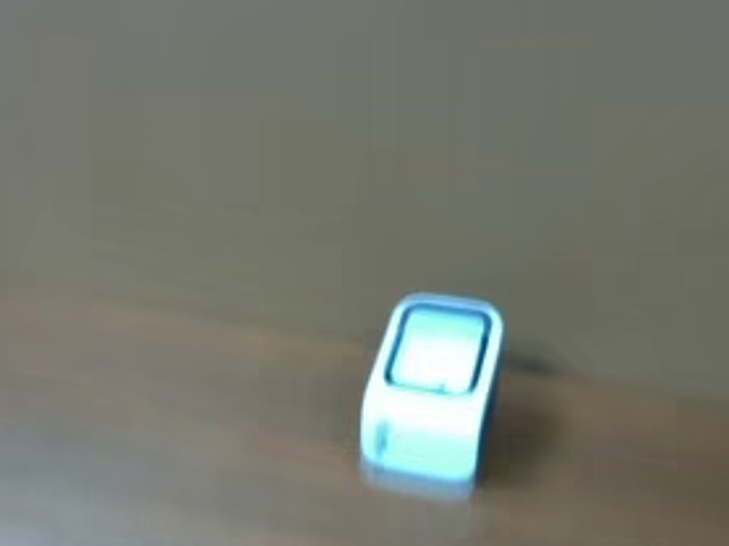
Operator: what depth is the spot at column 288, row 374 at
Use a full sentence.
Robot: The distance between the camera and the spot at column 288, row 374 comes out to 29.4 inches.
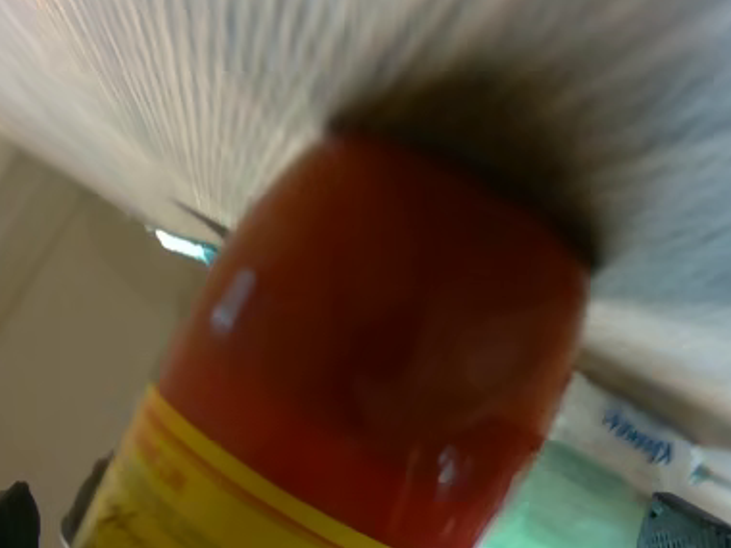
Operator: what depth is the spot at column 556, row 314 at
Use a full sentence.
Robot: The distance between the camera and the spot at column 556, row 314 comes out to 3.1 inches.
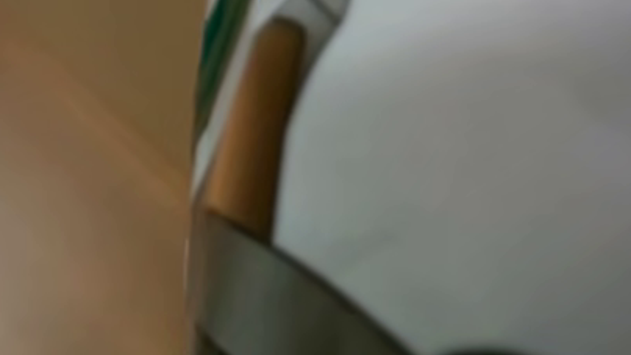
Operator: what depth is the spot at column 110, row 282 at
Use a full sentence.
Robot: The distance between the camera and the spot at column 110, row 282 comes out to 16.7 inches.
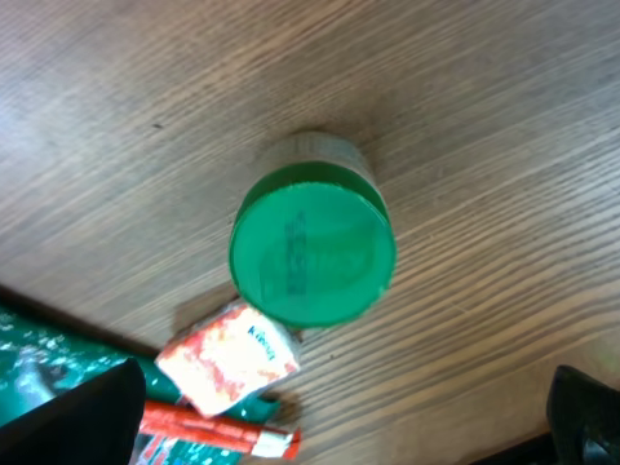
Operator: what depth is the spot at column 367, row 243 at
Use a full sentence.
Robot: The distance between the camera and the spot at column 367, row 243 comes out to 6.3 inches.
